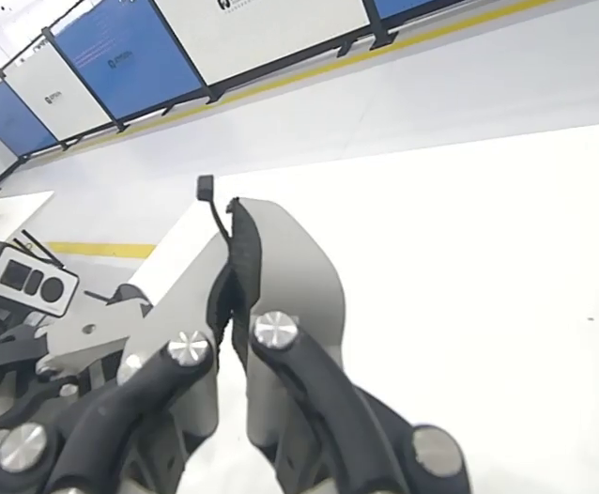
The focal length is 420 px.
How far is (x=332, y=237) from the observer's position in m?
0.494

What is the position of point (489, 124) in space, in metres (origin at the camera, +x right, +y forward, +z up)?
(0.692, 1.598, 0.458)

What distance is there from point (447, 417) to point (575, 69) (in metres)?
1.711

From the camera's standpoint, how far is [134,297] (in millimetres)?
218

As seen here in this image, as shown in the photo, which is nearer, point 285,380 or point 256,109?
point 285,380

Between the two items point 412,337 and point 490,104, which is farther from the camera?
point 490,104

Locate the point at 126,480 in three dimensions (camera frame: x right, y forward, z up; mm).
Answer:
(-28, 66, -37)

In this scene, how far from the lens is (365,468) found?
0.066 m

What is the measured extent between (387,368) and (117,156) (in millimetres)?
3547

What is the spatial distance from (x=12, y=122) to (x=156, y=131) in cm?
216.4

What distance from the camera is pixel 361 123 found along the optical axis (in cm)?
199.5

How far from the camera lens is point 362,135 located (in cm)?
192.0

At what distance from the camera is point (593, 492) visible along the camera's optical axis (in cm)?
25.4

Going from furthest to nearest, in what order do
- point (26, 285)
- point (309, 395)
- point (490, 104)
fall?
point (490, 104)
point (26, 285)
point (309, 395)

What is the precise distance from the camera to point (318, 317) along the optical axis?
100mm

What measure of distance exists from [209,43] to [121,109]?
132.9 cm

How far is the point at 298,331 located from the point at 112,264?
2402mm

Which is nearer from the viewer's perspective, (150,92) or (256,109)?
(256,109)

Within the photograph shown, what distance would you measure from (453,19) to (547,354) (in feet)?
7.823

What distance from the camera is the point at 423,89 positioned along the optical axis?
193.0cm

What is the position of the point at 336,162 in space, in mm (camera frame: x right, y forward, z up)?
(47, 589, 119)

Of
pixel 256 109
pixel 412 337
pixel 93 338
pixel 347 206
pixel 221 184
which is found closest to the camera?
pixel 93 338

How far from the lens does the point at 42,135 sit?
425.2 cm
